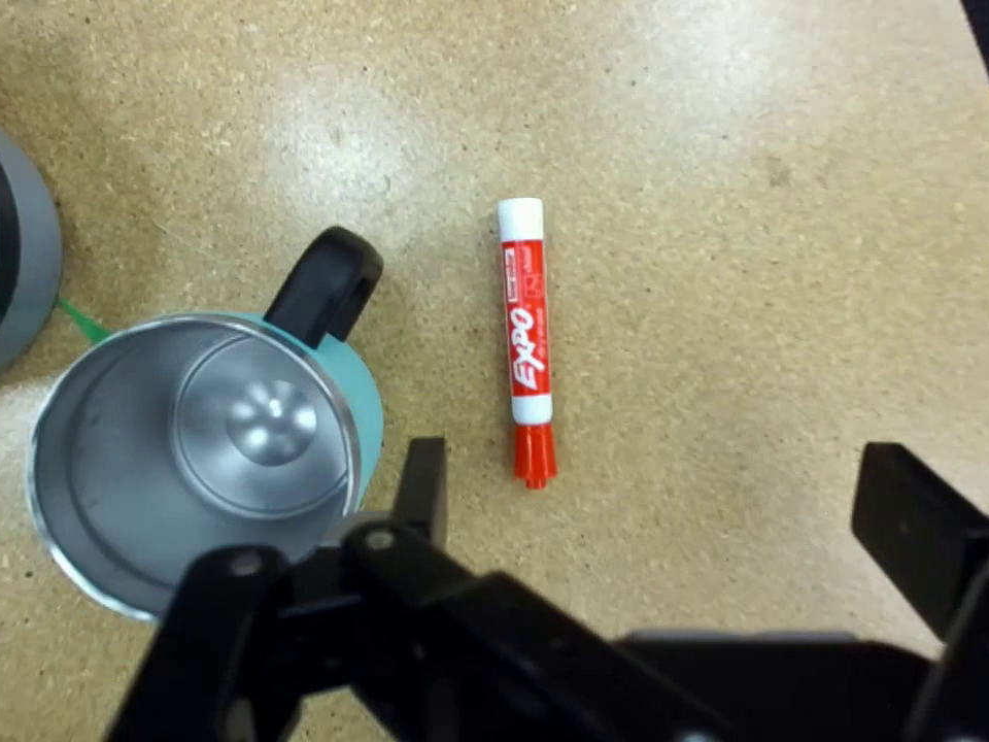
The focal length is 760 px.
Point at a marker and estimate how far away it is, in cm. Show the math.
Location: (527, 319)
Edge pixels: (519, 197), (537, 488)
Span in pixels = sqrt((537 - 519)^2 + (488 - 197)^2) = 292 px
True span ≈ 12.1 cm
Depth = focal length * true span / span in pixels = 760 * 12.1 / 292 = 31.5 cm
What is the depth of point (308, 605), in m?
0.110
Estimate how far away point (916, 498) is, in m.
0.137
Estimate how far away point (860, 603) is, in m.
0.353
